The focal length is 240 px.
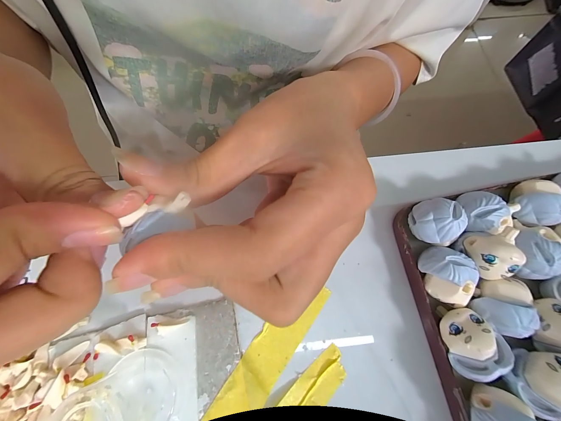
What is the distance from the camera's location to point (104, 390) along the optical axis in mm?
108

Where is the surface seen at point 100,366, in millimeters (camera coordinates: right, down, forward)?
(-84, 73, 113)

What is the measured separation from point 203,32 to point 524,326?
238mm

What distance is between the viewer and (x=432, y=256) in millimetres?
113

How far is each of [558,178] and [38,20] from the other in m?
0.342

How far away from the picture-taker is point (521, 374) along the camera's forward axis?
0.100m

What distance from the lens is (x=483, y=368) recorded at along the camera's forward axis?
0.099 metres

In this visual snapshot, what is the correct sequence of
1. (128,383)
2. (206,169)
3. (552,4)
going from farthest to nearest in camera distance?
(552,4) > (128,383) > (206,169)

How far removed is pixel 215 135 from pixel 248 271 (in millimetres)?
204

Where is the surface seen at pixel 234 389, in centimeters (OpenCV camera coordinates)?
(-2.1, 8.1, 11.0)

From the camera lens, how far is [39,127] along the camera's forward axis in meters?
0.070

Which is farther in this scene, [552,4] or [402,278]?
[552,4]

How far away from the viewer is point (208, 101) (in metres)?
0.234

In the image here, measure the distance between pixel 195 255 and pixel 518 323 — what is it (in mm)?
129

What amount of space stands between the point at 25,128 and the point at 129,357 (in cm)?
10.2

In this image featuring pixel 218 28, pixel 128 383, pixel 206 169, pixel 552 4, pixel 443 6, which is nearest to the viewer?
pixel 206 169

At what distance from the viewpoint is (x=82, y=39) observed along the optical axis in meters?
0.171

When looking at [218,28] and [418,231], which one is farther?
[218,28]

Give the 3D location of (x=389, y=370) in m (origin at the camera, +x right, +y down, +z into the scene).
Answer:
(0.052, 0.077, 0.116)

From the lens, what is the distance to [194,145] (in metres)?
0.230

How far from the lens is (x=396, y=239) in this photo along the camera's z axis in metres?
0.134

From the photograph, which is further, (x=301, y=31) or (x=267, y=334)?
(x=301, y=31)

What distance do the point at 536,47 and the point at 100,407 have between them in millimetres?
771
